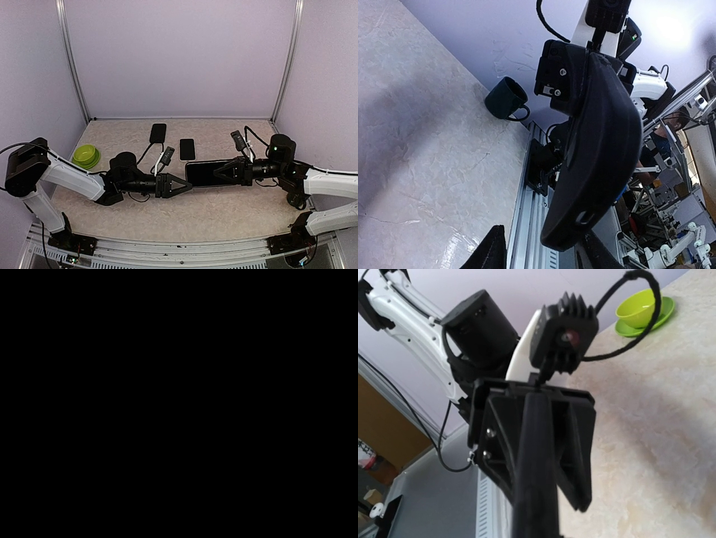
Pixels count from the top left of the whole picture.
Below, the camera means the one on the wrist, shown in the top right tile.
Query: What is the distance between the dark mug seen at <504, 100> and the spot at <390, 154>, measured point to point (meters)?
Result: About 0.320 meters.
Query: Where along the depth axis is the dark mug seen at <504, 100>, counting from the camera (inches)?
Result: About 19.3 inches.
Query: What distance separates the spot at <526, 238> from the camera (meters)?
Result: About 0.325 meters.
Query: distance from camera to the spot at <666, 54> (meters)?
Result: About 0.558 meters.
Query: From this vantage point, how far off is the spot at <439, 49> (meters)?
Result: About 0.482 meters.
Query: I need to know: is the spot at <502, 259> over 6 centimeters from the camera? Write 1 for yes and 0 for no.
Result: 1
